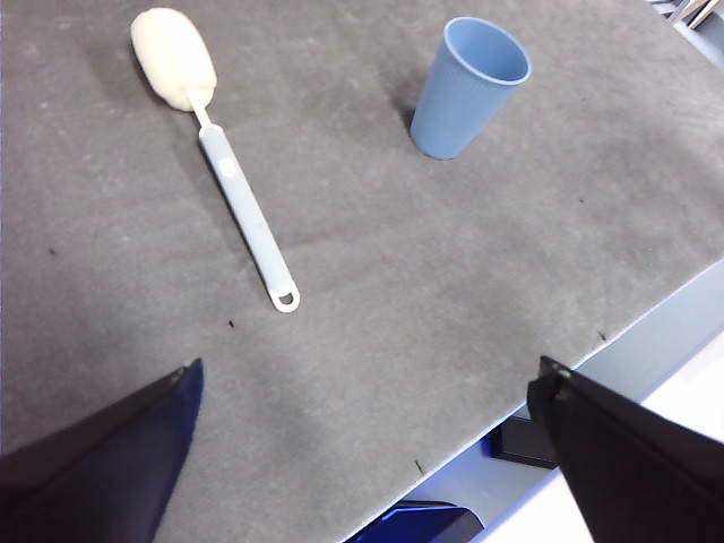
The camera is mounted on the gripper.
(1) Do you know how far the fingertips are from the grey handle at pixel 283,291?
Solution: 9.7 inches.
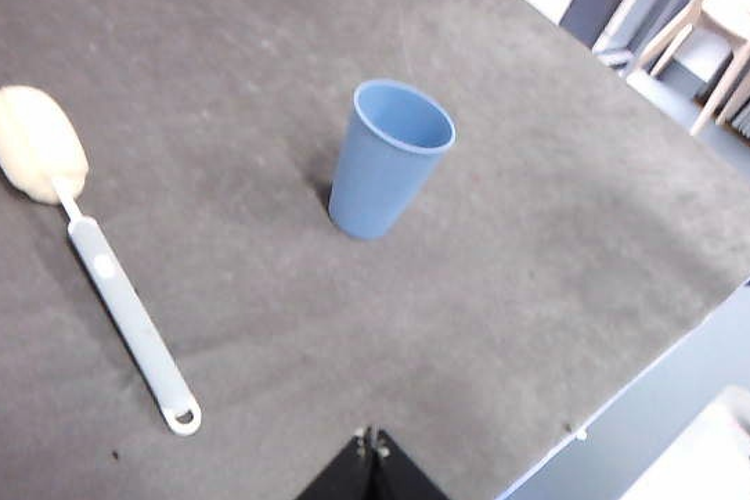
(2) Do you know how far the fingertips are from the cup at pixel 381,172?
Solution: 14.6 inches.
